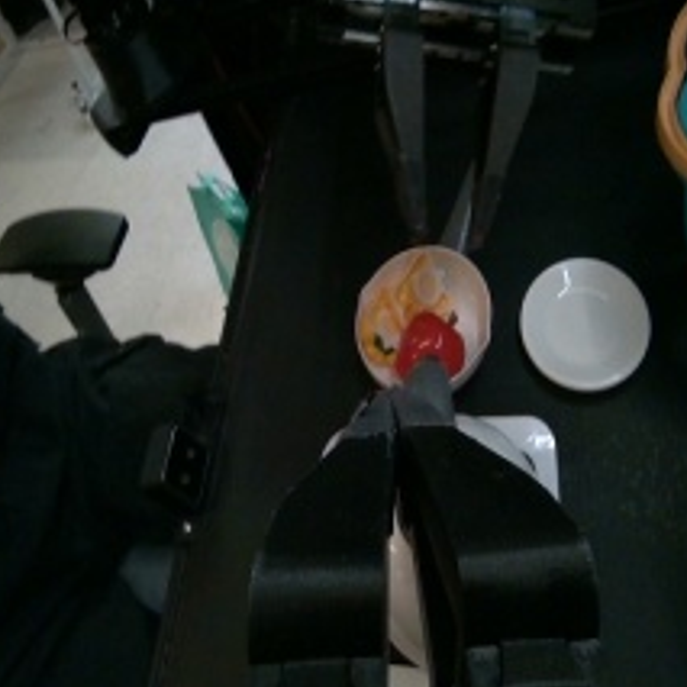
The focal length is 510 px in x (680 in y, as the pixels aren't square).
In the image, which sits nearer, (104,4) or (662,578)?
(662,578)

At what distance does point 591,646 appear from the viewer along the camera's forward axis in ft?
0.228

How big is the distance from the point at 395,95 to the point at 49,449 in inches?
24.56

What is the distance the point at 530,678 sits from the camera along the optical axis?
0.067 metres

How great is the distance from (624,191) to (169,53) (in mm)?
669

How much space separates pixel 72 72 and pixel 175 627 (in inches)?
134.43

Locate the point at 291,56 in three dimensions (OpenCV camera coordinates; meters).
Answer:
(-0.077, -0.326, 0.774)

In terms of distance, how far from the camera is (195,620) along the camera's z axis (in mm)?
413

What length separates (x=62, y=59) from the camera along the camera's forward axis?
3278 millimetres

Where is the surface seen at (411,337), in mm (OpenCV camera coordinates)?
(57, -4, 426)

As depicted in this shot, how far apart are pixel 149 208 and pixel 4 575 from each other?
5.939 feet

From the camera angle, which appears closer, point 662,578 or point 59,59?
point 662,578

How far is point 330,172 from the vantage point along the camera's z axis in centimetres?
62.3

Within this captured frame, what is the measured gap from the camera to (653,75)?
527 mm

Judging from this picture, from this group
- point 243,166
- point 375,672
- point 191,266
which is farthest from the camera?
point 191,266

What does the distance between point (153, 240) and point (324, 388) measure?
183.5cm

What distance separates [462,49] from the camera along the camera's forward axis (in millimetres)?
290

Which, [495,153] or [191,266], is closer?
[495,153]

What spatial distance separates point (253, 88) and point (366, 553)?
0.765 meters

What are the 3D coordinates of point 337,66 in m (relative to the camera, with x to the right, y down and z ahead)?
(-0.008, -0.289, 0.707)

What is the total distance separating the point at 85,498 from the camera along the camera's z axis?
2.264 feet

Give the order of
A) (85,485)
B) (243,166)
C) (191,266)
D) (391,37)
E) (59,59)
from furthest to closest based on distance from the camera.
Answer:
(59,59) → (191,266) → (243,166) → (85,485) → (391,37)

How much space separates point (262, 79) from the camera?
75.2 centimetres
